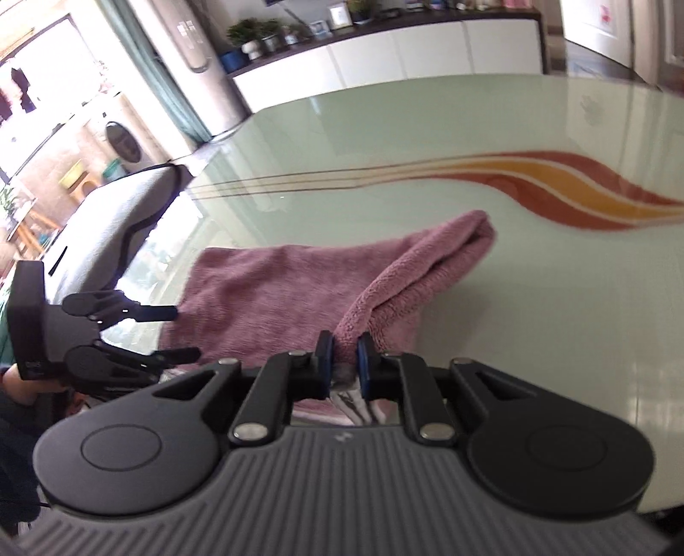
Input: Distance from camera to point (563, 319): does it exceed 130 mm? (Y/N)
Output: Y
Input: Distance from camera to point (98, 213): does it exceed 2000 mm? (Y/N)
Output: N
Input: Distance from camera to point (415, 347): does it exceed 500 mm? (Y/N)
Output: N
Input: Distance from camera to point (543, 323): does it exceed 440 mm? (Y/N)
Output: N
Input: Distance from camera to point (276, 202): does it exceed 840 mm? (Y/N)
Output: N
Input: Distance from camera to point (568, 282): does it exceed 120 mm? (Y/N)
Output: Y
